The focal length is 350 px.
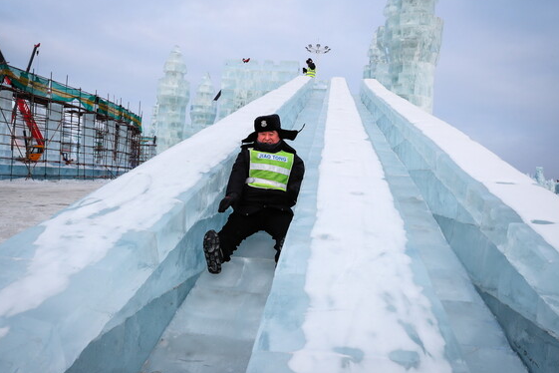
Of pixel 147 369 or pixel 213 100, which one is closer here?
pixel 147 369

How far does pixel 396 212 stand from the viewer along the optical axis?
2333 mm

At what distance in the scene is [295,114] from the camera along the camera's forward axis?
719 centimetres

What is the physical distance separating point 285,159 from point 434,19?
40.3ft

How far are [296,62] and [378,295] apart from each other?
55.7ft

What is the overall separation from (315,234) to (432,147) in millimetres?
1731

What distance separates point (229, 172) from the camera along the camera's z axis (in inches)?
121

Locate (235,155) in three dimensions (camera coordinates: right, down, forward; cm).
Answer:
(-41, -29, 324)

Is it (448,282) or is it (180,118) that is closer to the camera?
(448,282)

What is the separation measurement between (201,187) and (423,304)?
5.24 feet

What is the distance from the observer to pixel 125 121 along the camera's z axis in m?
22.1

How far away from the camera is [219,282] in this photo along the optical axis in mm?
2274

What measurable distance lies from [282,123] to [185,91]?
59.5ft

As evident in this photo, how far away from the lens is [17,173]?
44.5 feet

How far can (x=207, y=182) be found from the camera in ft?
8.44

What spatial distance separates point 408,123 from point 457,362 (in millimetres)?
3399

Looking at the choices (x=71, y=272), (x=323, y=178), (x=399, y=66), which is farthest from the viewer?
(x=399, y=66)

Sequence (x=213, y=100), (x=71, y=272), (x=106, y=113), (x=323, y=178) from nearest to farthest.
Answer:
1. (x=71, y=272)
2. (x=323, y=178)
3. (x=106, y=113)
4. (x=213, y=100)

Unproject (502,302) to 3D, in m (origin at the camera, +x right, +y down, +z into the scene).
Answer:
(1.13, 0.59, 1.76)

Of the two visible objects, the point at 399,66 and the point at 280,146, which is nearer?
the point at 280,146

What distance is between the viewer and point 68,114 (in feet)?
64.1

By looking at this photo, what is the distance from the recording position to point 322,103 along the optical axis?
9573 millimetres

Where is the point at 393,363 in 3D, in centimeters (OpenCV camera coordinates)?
(41, 64, 126)
